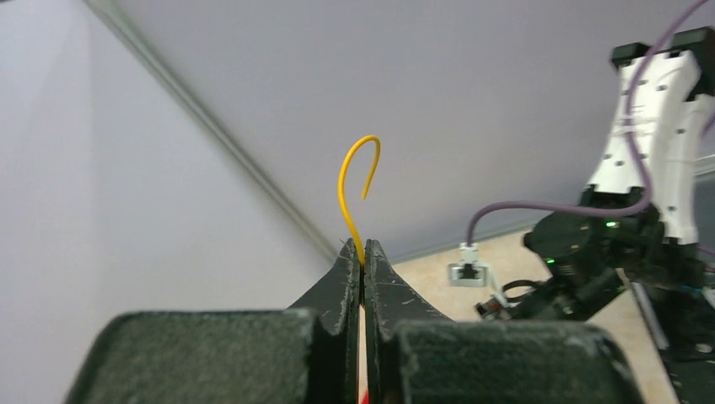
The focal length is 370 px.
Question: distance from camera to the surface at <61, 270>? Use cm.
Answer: 58.5 cm

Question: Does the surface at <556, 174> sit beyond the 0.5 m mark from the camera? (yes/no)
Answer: Yes

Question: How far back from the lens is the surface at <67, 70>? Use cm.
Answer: 68.8 cm

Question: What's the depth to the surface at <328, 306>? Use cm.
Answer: 8.2 cm

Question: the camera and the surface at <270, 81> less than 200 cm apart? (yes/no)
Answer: Yes

